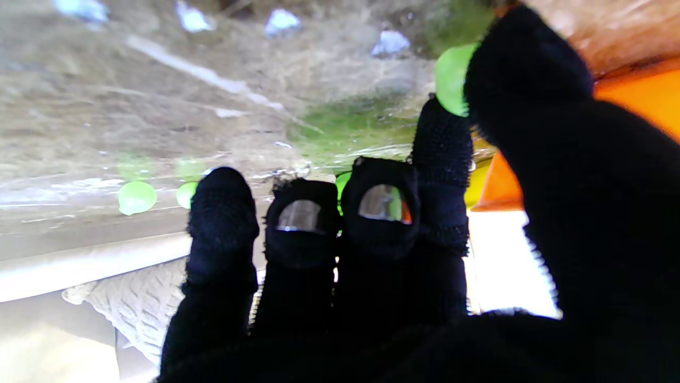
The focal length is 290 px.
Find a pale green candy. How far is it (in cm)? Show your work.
Pixel: (138, 196)
Endpoints: (133, 182), (140, 212)
Size in pixels = √((140 − 133)² + (212 − 182)²) = 31 px
Physical size ≈ 1.9 cm
Distance = focal length × physical size ÷ size in pixels = 290 × 1.9 ÷ 31 = 17.8 cm
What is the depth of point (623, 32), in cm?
8.4
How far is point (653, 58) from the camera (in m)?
0.10
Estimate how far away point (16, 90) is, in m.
0.07
